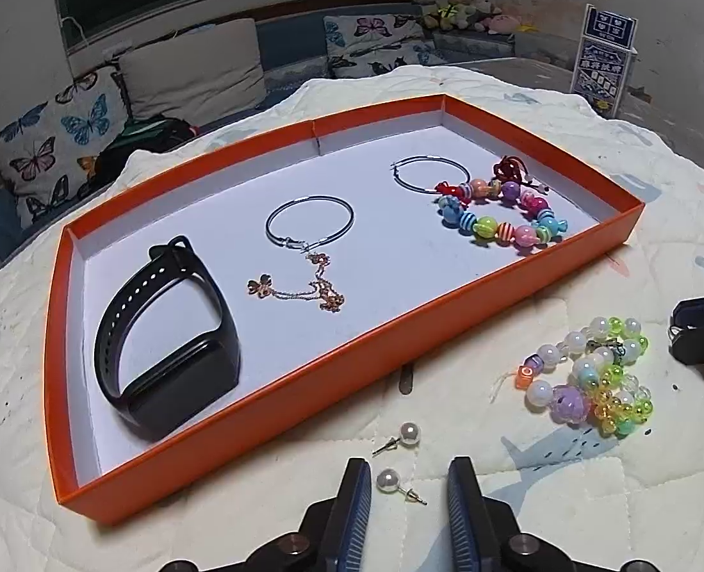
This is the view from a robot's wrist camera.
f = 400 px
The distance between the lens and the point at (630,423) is 0.11 m.
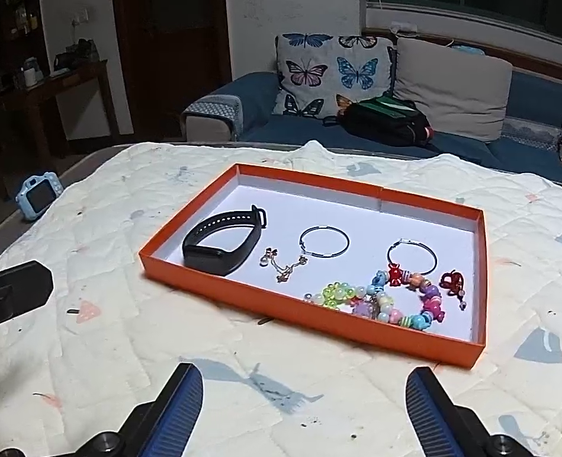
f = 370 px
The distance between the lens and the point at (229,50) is 2.07 m.
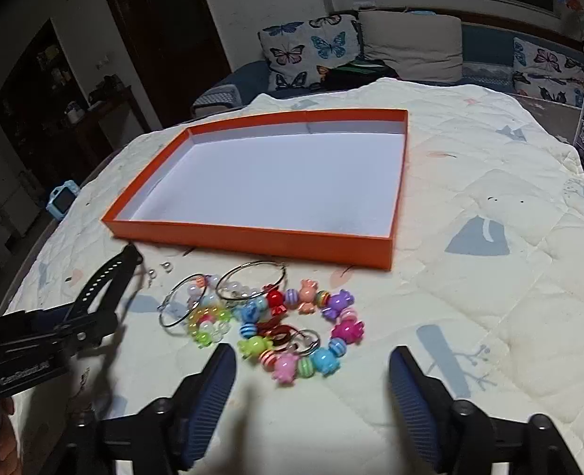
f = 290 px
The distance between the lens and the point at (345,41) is 1.43 m.
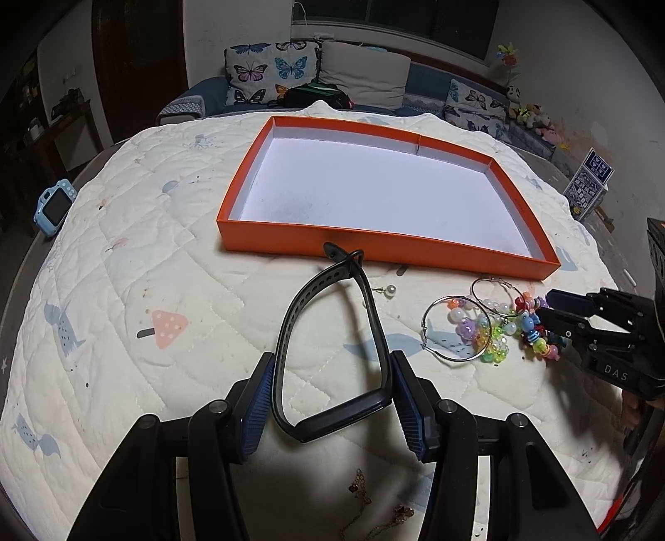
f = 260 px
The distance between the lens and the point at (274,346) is 0.14 m.
